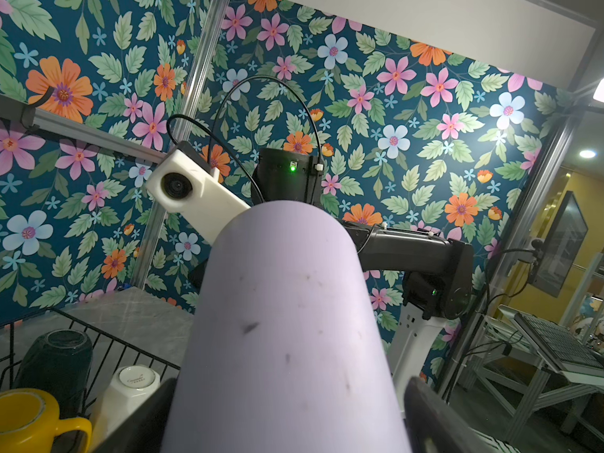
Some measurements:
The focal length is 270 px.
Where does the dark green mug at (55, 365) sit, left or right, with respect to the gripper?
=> Left!
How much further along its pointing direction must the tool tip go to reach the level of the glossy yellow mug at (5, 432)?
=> That'd be 0.092 m.
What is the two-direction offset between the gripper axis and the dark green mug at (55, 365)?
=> To line the gripper up with the dark green mug at (55, 365) in its own frame, it should move 0.320 m to the left and 0.209 m down.
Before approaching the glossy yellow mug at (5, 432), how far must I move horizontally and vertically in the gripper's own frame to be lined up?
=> Shift 0.292 m to the left and 0.192 m down.
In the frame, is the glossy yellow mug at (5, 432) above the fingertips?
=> No.
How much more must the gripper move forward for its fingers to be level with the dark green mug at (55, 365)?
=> 0.179 m.
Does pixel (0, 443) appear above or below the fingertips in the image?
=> Pixel (0, 443) appears below the fingertips in the image.
